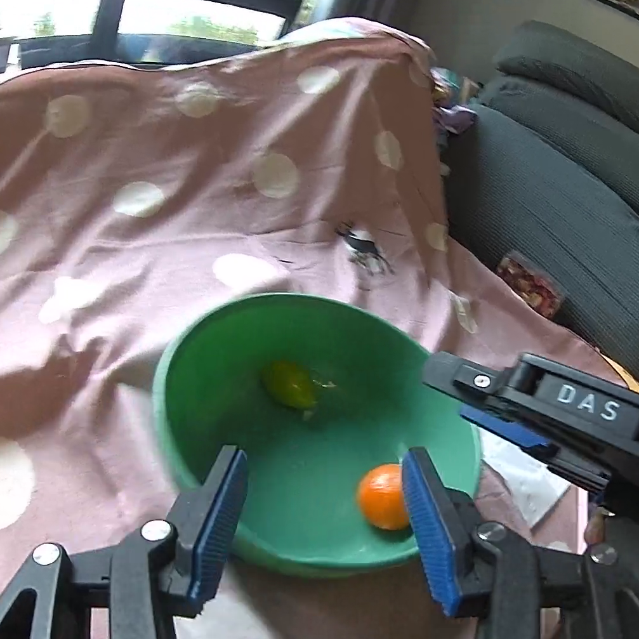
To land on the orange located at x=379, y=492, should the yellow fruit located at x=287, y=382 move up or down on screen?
down

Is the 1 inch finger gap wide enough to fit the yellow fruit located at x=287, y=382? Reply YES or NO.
NO

